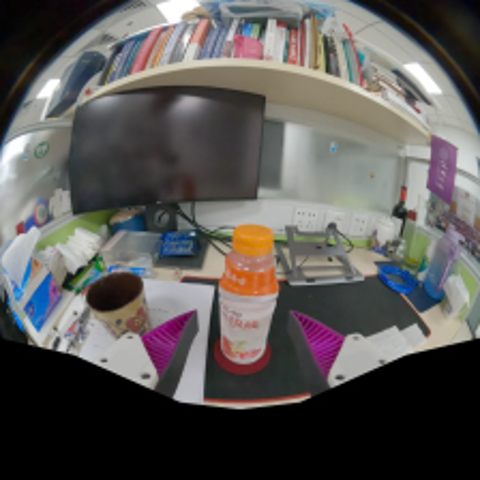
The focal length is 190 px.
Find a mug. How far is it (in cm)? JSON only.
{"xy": [116, 301], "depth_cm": 23.7}
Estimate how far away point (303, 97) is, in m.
0.382
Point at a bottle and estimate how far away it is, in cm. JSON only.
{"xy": [249, 286], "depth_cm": 16.1}
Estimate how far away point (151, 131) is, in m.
0.371
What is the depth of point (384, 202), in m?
0.628
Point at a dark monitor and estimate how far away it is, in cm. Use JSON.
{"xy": [166, 144], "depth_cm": 40.1}
